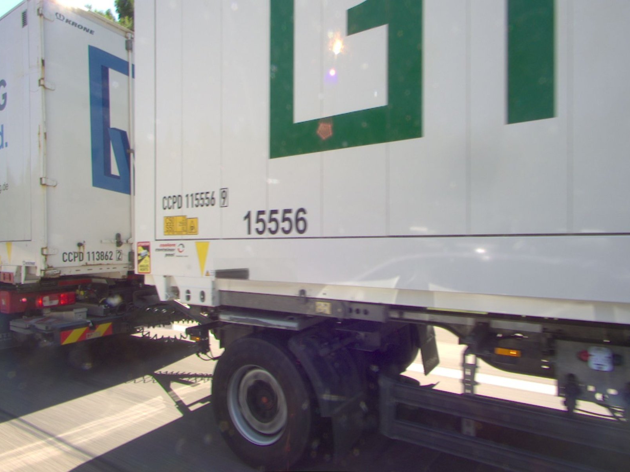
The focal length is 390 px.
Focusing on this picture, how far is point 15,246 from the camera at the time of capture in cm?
422

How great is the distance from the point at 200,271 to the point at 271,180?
85cm

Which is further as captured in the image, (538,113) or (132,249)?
(132,249)

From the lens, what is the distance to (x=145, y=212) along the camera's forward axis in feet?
14.0

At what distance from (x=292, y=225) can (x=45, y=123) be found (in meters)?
3.20

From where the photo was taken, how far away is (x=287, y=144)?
2.41 meters

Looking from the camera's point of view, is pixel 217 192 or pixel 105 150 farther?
pixel 105 150

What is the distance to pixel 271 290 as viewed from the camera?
95.9 inches

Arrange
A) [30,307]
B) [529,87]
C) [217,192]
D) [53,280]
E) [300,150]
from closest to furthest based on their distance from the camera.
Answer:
[529,87]
[300,150]
[217,192]
[53,280]
[30,307]

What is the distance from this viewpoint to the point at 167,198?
4.54m

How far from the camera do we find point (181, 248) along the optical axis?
468cm

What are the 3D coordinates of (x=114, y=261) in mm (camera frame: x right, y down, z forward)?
(-2077, 255, 3953)

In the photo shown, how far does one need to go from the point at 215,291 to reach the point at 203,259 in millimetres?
235

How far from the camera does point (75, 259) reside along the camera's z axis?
3.60m

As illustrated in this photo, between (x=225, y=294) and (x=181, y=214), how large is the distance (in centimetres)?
235

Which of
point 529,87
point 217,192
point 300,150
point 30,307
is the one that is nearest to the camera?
point 529,87

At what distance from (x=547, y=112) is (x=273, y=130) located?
58.2 inches

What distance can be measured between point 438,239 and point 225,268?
143 centimetres

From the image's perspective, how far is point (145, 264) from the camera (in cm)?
428

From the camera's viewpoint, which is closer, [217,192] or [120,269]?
[217,192]

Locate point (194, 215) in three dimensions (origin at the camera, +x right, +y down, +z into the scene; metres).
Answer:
(-0.88, -0.14, 2.81)

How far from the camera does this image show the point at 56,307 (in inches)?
168

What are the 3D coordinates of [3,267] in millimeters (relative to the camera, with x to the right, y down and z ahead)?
(-3712, 356, 4525)
